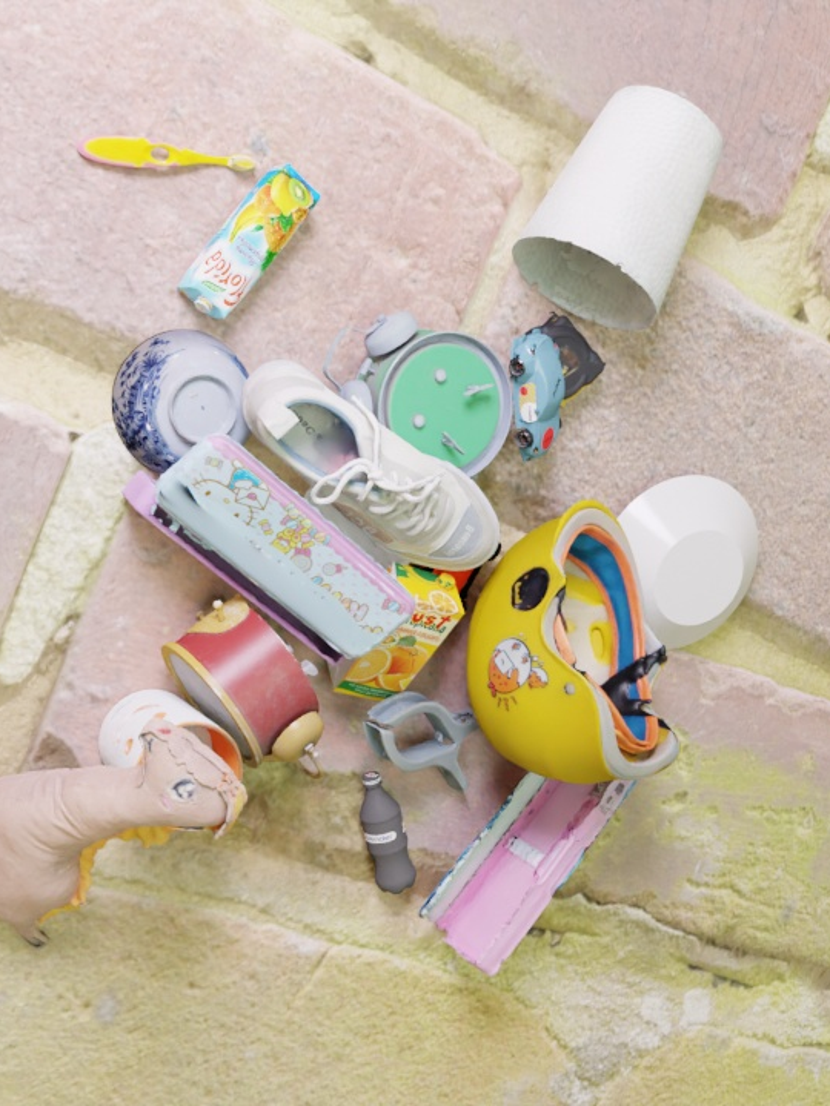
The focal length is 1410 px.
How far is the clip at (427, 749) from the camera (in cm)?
119.7
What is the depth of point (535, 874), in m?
1.210
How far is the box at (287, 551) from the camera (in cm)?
106.0
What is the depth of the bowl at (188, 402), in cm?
106.3
